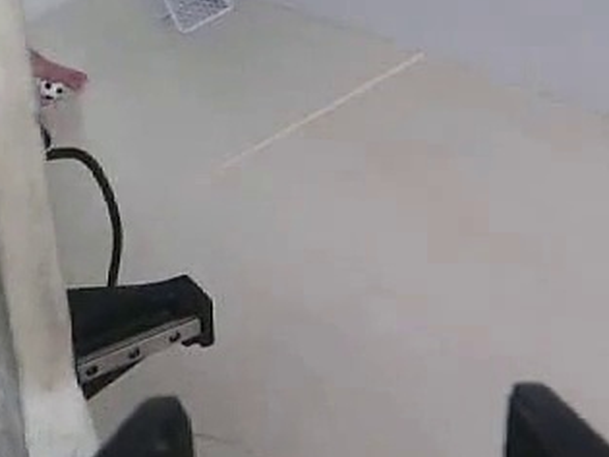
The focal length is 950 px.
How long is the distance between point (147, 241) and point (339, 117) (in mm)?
208

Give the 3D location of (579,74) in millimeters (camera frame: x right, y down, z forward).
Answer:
(200, -112, 689)

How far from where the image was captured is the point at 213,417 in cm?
57.0

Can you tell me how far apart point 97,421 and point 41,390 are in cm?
46.4

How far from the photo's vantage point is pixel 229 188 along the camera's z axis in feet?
2.757

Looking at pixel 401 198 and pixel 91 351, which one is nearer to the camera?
pixel 91 351

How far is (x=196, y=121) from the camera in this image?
1.027 m

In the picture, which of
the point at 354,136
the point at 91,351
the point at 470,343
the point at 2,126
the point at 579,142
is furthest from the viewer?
the point at 354,136

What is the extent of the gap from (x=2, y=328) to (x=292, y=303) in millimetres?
477

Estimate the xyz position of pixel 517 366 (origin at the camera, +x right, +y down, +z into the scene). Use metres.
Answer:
(0.111, 0.072, 0.499)

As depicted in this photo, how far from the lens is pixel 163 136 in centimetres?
102.2

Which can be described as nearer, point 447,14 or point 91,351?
point 91,351

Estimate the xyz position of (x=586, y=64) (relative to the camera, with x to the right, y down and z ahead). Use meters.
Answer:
(0.201, -0.116, 0.672)

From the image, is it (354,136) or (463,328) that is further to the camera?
(354,136)

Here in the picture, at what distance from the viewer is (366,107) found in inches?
34.15

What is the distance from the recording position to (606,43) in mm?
636

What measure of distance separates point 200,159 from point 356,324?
0.382m

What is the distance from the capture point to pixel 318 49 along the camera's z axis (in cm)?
105.6

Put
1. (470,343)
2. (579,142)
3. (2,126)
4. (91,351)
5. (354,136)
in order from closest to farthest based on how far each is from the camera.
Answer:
(2,126) → (91,351) → (470,343) → (579,142) → (354,136)

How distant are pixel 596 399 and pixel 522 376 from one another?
1.70 inches

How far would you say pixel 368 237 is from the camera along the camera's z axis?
0.672 metres

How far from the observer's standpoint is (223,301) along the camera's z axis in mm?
678

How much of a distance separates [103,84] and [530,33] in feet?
2.407
